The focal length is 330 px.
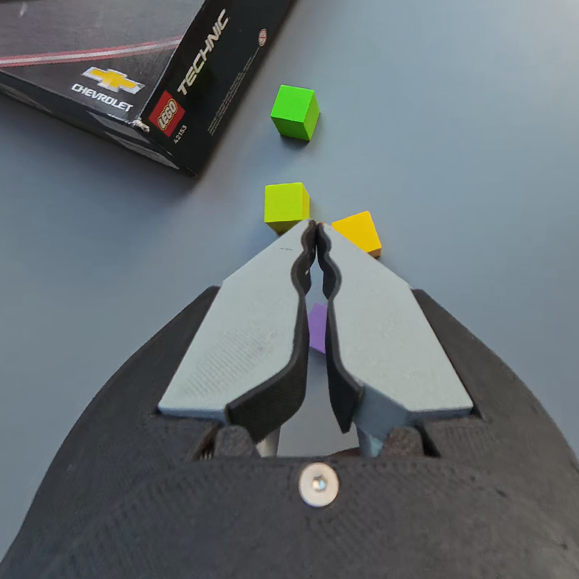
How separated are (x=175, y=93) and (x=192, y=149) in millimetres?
41

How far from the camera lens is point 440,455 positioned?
5.9 cm

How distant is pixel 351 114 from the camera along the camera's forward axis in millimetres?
230

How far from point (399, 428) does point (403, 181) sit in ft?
0.641

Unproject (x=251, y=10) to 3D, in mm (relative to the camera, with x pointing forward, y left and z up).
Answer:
(209, 25, 192)

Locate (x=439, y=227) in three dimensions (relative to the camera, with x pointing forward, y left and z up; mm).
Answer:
(209, -102, 44)

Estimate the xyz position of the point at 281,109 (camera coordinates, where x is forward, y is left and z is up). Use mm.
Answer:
(218, 4, 127)

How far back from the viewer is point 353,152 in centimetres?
22.8

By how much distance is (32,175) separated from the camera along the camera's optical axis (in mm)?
297

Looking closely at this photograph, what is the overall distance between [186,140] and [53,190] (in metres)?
0.147

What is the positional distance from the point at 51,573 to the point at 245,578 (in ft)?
0.080

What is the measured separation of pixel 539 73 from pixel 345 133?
5.45 inches

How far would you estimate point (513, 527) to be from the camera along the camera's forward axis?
0.153 ft

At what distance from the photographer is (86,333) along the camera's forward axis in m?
0.268

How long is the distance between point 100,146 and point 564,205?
0.352m

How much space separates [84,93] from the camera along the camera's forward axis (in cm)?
19.7

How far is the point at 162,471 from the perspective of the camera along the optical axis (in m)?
0.060

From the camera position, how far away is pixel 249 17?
0.692ft
